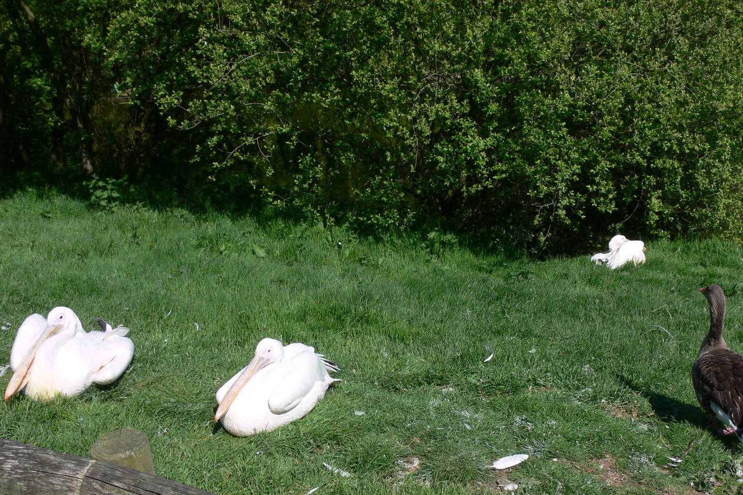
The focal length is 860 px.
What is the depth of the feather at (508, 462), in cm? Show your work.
Opposite edges: (492, 467), (528, 455)
Actual size: about 16.0 cm
Apparent size = sqrt((528 - 492)^2 + (467 - 455)^2) = 38 px
Distance from the camera = focal length * actual size / apparent size = 860 * 16.0 / 38 = 362.1 cm
